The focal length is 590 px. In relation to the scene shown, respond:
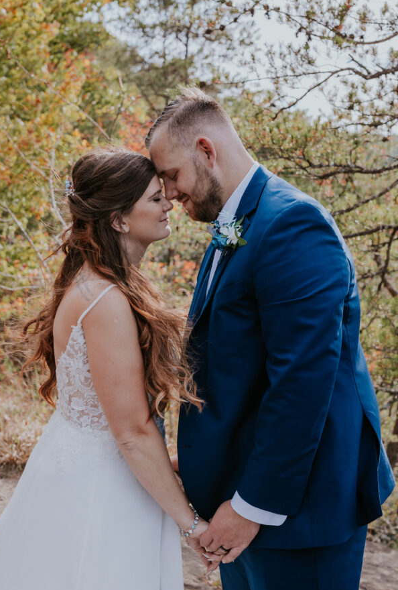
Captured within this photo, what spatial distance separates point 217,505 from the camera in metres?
2.12

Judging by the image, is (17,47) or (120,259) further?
(17,47)

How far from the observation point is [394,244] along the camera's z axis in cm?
557

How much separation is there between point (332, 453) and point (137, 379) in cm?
71

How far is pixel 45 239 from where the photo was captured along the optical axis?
7407mm

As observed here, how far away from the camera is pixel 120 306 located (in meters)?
2.08

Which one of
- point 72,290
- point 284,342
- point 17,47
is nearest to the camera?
point 284,342

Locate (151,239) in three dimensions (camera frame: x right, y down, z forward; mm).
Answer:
(-191, -226, 2360)

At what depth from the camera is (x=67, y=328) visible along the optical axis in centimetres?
221

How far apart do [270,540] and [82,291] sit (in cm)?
108

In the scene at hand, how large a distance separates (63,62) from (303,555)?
30.8 ft

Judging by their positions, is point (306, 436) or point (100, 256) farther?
point (100, 256)

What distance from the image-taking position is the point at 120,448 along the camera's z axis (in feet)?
6.98

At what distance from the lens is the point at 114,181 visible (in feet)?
7.42

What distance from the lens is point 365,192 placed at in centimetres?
736

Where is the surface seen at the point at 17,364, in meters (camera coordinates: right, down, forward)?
(-2.89, 1.11, 9.31)

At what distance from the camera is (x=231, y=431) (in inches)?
79.8

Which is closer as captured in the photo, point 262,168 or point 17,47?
point 262,168

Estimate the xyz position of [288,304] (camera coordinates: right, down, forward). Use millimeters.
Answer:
(277, 30, 1820)

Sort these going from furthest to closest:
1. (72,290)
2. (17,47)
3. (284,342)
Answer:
1. (17,47)
2. (72,290)
3. (284,342)

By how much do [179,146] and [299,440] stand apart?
3.80 ft

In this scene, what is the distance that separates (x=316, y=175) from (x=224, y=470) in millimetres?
3377

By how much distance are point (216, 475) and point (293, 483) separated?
0.31 metres
